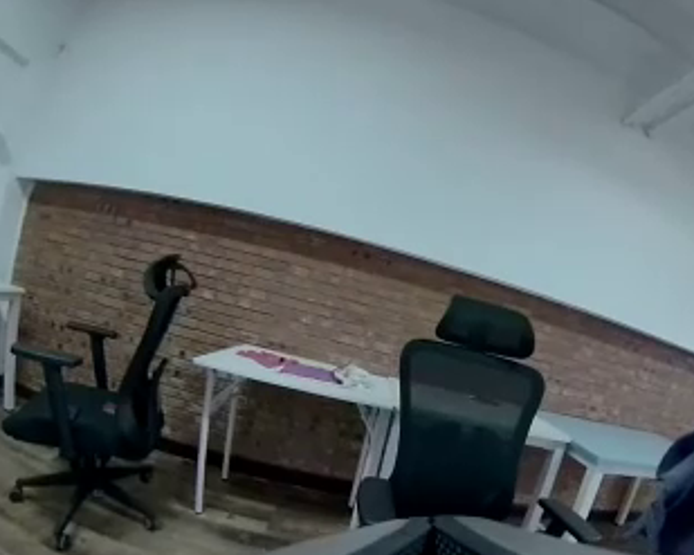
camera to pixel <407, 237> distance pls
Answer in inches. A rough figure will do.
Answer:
66 in.
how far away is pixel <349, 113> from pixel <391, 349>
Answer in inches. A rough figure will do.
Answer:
49 in.
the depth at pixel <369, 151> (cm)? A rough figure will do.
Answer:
173 cm.
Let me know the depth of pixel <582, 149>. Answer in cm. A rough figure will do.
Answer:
169 cm.
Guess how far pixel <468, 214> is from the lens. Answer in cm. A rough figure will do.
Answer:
168 cm.
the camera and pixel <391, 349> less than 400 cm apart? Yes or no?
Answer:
Yes.
